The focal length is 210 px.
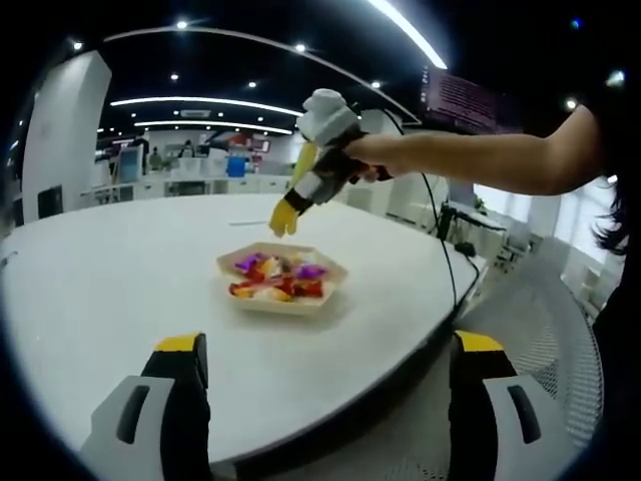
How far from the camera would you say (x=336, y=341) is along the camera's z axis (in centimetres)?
24.0

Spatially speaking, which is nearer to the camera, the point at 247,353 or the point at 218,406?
the point at 218,406

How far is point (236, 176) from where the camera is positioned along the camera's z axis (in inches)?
92.77

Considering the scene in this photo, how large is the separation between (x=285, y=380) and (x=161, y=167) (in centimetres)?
629.5

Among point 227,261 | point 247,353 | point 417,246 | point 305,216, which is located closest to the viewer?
point 247,353

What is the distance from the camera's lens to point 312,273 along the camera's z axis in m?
0.349

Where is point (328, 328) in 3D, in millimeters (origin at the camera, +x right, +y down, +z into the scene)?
(1, 109, 262)

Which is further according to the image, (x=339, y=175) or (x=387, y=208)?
(x=387, y=208)

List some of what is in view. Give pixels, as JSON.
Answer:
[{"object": "white pillar", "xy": [62, 140]}, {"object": "large round white table", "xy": [110, 271]}]

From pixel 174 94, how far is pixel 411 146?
17.886ft

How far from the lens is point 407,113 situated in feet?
11.662

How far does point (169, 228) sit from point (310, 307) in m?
0.506

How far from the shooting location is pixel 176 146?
14.953 ft

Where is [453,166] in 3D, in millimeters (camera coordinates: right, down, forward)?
(153, -95, 213)

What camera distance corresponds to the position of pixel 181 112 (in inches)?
160.30

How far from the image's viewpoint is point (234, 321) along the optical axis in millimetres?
240

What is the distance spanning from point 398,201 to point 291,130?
3212 millimetres

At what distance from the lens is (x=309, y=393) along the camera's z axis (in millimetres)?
165
